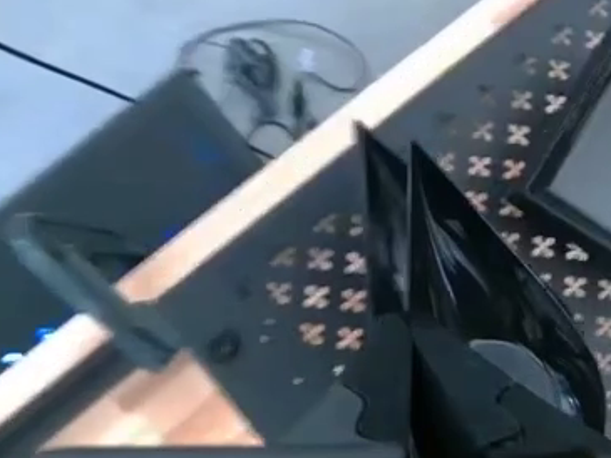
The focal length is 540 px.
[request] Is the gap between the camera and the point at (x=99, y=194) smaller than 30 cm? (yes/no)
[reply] No
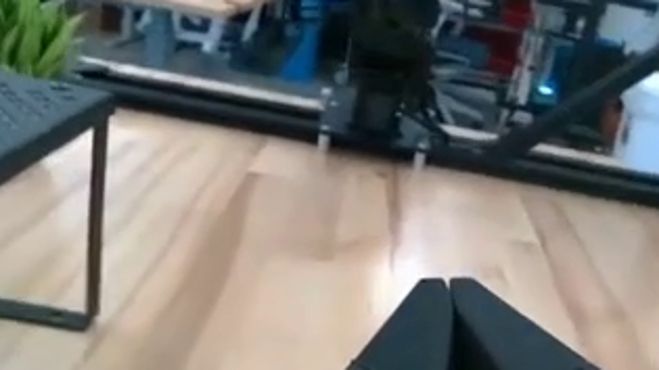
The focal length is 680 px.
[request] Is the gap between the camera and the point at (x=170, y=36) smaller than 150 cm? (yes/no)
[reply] No
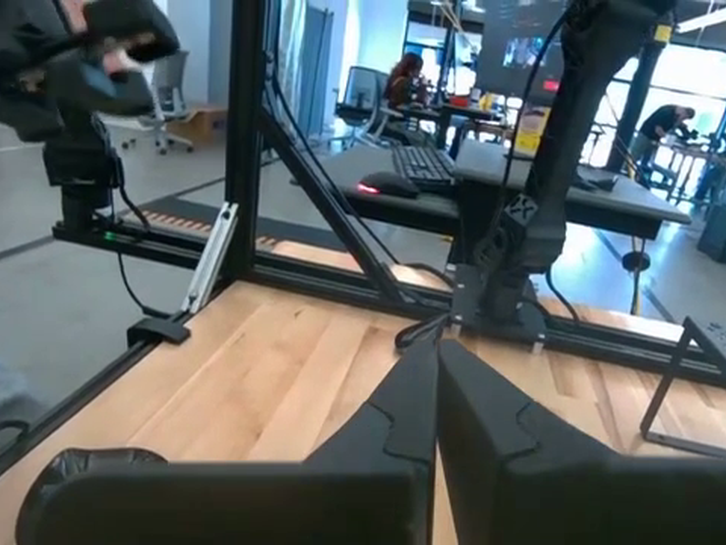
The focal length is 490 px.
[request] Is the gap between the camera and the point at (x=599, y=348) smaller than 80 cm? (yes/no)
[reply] Yes
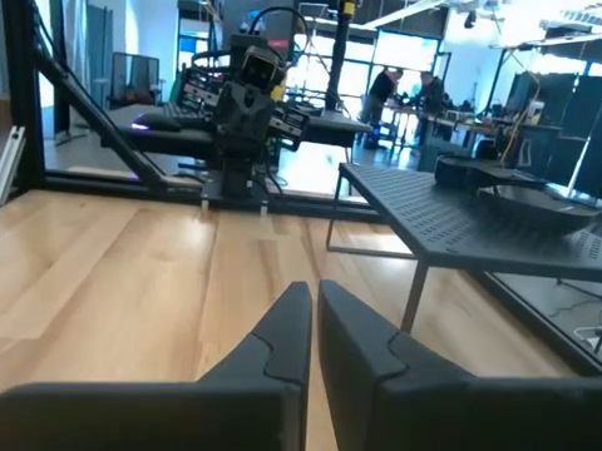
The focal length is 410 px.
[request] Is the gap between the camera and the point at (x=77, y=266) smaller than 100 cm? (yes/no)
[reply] Yes
